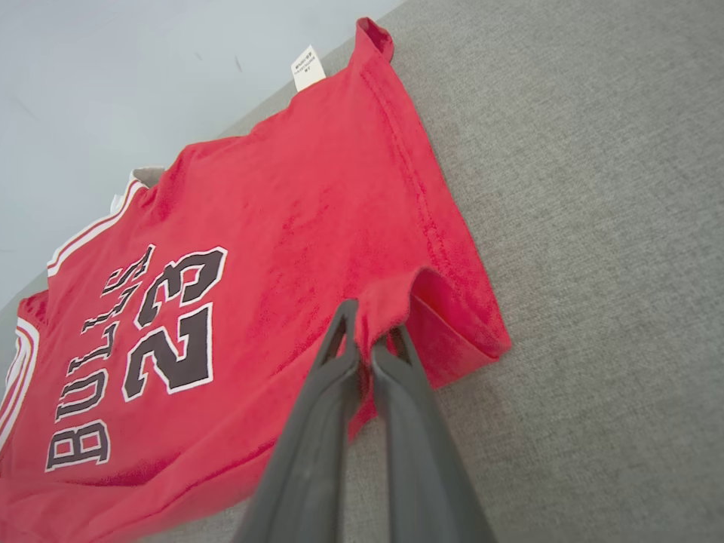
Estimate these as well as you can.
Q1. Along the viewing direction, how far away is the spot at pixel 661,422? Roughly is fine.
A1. Approx. 0.10 meters.

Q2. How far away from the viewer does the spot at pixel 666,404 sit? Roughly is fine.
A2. Approx. 0.10 meters.

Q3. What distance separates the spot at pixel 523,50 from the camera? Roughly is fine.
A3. Approx. 0.20 meters.

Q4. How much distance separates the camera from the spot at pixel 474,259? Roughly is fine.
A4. Approx. 0.15 meters.

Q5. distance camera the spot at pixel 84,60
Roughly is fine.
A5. Approx. 0.48 meters.

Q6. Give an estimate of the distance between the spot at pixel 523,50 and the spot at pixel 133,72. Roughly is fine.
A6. Approx. 0.49 meters.

